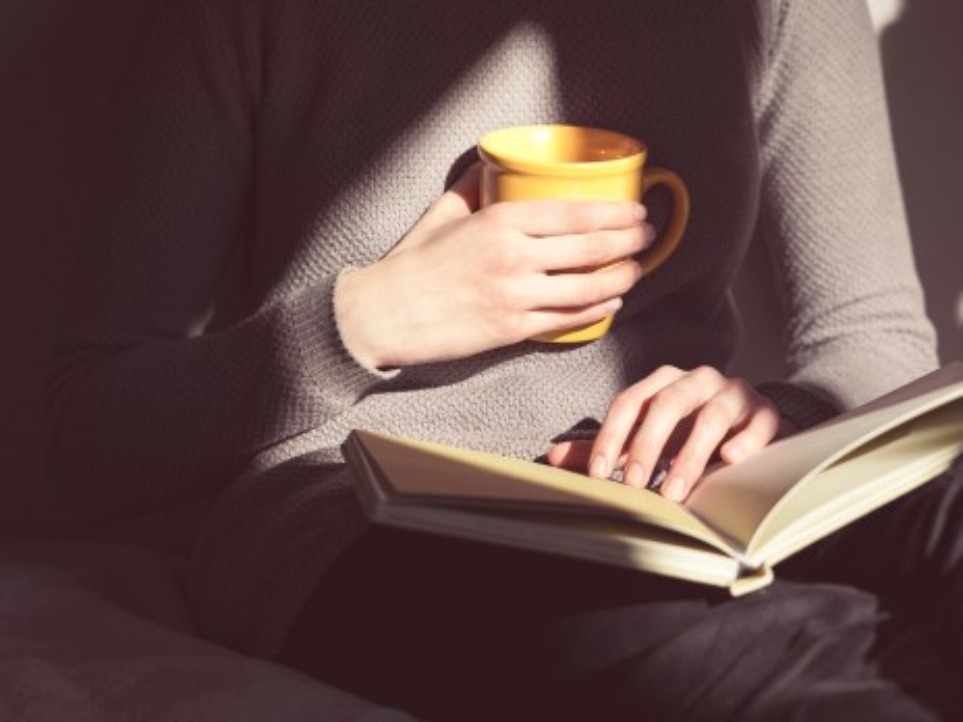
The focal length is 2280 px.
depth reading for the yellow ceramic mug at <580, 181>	1.194 m.
